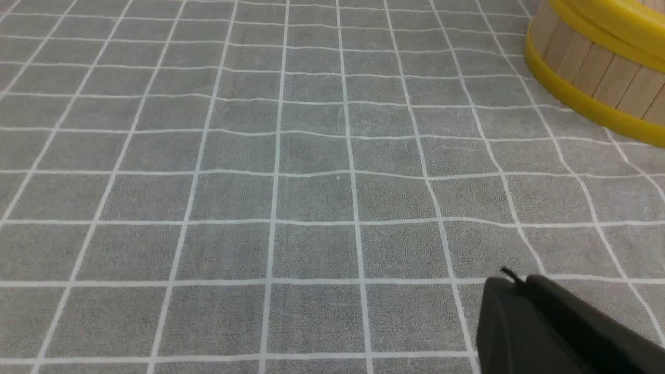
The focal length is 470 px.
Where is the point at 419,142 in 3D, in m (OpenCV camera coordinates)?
(0.058, -0.034, 0.320)

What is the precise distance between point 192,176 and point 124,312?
9.2 cm

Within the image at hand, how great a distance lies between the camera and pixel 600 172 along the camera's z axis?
0.310m

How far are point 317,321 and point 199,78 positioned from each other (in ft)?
0.721

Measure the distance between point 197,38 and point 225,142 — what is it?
0.140 metres

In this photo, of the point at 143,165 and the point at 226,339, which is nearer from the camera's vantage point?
the point at 226,339

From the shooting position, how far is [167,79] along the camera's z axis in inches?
13.83

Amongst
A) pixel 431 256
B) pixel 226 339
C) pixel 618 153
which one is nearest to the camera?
pixel 226 339

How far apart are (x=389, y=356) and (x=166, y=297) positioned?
0.109 m

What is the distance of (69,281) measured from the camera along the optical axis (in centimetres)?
22.7

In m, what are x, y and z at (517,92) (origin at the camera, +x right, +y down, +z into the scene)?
(0.143, -0.079, 0.371)

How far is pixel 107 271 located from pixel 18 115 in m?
0.155

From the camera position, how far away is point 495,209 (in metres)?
0.280

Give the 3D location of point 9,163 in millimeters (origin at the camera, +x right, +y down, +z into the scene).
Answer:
(-194, -17, 281)

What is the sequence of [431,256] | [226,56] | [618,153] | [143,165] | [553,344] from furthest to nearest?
1. [226,56]
2. [618,153]
3. [143,165]
4. [431,256]
5. [553,344]

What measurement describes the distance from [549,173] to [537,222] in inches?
1.89

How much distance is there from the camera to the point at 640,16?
0.991 feet

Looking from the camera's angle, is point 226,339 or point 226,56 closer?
point 226,339

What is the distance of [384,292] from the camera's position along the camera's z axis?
0.235 metres

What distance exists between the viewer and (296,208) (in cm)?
27.0

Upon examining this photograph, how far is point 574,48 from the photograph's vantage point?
348mm

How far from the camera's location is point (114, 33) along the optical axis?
394 millimetres

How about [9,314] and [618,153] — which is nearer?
[9,314]
